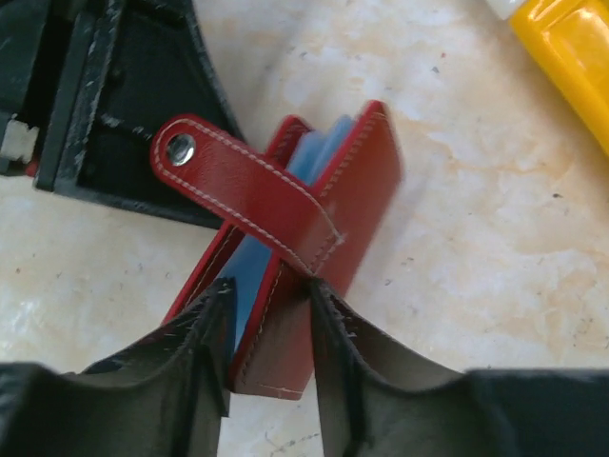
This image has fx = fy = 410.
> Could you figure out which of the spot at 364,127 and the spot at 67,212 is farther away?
The spot at 67,212.
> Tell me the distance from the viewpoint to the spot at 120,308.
0.189 m.
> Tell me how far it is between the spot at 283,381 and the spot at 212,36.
0.172 m.
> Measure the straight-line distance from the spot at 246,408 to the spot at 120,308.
0.075 m.
